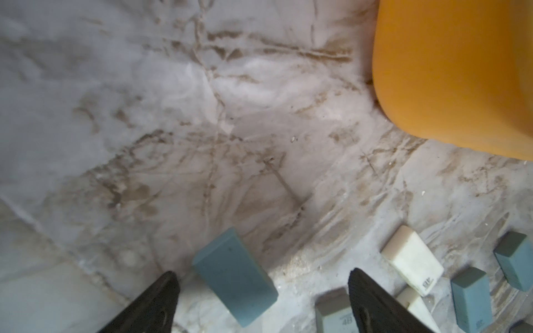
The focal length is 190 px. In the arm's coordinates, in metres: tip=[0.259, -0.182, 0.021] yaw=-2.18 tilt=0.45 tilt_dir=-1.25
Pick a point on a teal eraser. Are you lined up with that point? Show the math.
Teal eraser: pixel (234, 274)
Where the gripper would land: (263, 277)
Gap right in the picture ≈ -0.014 m
Gap up in the picture ≈ 0.003 m
Picture right, in the arm's axes = (cos(yaw), sin(yaw)) = (cos(-2.18), sin(-2.18)) = (-0.572, -0.820)
Picture up, in the arm's axes = (-sin(yaw), cos(yaw)) = (0.820, -0.572)
Move = gap right × picture right + gap up × picture up = -0.014 × (-0.572, -0.820) + 0.003 × (0.820, -0.572) = (0.010, 0.010) m
Goal = tip + move = (0.259, -0.182) + (0.010, 0.010) = (0.269, -0.172) m
Length of the move = √(0.010² + 0.010²) = 0.014 m
Lined up (within 0.02 m)? 0.014 < 0.02, so yes
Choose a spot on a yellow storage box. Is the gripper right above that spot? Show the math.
Yellow storage box: pixel (461, 72)
Where the gripper would land: (263, 277)
Gap right in the picture ≈ 0.061 m
Gap up in the picture ≈ 0.085 m
Picture right, in the arm's axes = (cos(yaw), sin(yaw)) = (cos(-2.18), sin(-2.18)) = (-0.572, -0.820)
Picture up, in the arm's axes = (-sin(yaw), cos(yaw)) = (0.820, -0.572)
Move = gap right × picture right + gap up × picture up = 0.061 × (-0.572, -0.820) + 0.085 × (0.820, -0.572) = (0.035, -0.099) m
Goal = tip + move = (0.259, -0.182) + (0.035, -0.099) = (0.294, -0.281) m
Length of the move = √(0.035² + (-0.099)²) = 0.105 m
Lined up (within 0.02 m)? 0.105 ≥ 0.02, so no
